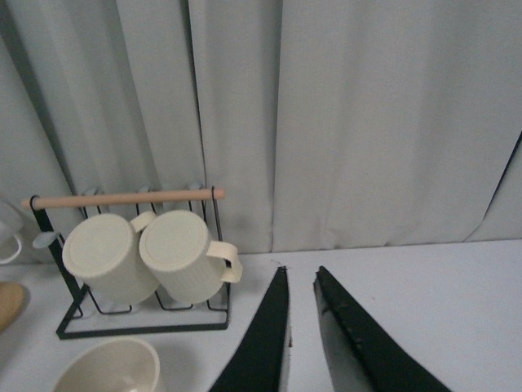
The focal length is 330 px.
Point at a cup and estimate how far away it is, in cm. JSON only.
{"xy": [178, 249], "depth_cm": 33.8}
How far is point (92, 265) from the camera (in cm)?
32.9
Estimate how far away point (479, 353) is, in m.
0.392
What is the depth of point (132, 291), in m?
0.375
